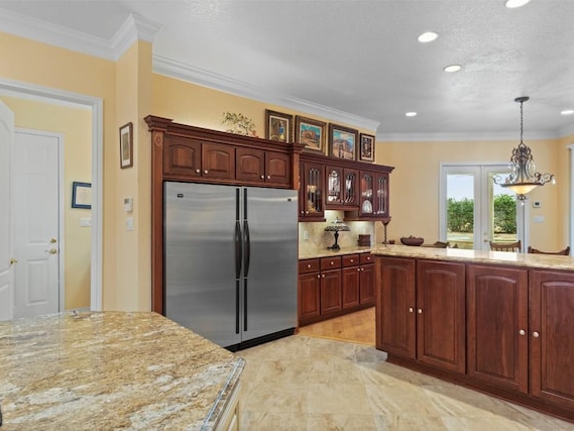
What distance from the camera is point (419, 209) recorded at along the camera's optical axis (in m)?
6.45

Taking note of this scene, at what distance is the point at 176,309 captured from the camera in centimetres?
307

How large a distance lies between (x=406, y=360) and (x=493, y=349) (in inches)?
30.9

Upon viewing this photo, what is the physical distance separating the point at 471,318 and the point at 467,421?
0.72 m

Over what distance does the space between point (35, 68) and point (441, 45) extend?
132 inches

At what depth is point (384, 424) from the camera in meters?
2.27

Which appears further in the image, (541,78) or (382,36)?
(541,78)

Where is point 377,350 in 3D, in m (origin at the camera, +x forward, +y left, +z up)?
(3.47, -0.89, -1.33)

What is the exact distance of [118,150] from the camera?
10.4 feet

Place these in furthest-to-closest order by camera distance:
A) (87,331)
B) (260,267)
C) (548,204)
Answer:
(548,204), (260,267), (87,331)

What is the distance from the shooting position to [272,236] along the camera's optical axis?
148 inches

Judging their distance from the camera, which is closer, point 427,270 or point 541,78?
point 427,270

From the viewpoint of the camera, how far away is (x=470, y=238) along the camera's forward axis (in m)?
6.40

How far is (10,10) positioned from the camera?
8.62 feet

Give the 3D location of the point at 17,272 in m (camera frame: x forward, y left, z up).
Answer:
(4.31, 3.20, -0.67)

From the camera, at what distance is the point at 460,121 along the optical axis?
18.4ft

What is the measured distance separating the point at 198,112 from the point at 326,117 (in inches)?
79.8

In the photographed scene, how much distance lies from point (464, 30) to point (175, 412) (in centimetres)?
328

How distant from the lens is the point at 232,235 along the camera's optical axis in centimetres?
343

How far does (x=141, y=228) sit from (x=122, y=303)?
0.73 metres

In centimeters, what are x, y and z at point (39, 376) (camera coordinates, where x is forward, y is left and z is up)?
(99, 68, -44)

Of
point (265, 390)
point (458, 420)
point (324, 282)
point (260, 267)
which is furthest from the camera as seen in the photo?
point (324, 282)

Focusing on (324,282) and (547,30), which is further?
(324,282)
